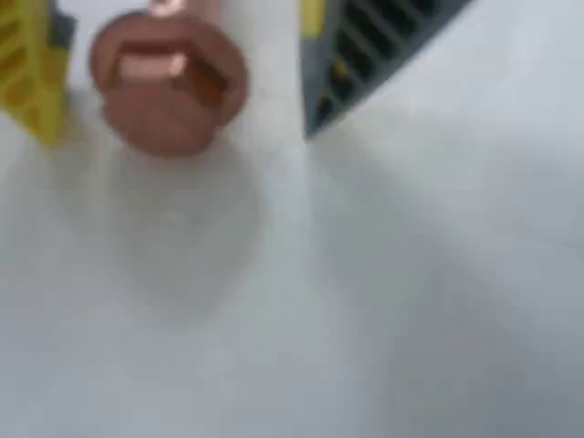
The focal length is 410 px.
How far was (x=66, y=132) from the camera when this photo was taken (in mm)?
116

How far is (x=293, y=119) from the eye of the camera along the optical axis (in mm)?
115

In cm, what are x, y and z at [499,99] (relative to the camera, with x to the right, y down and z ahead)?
(5.6, -3.2, 11.1)

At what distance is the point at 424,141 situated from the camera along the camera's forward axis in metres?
0.12

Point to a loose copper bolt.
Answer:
(169, 82)

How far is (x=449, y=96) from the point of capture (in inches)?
4.39

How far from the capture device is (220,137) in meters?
0.12

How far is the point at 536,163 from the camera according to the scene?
119 millimetres

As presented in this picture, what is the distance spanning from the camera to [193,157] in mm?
119

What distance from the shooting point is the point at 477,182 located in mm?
121
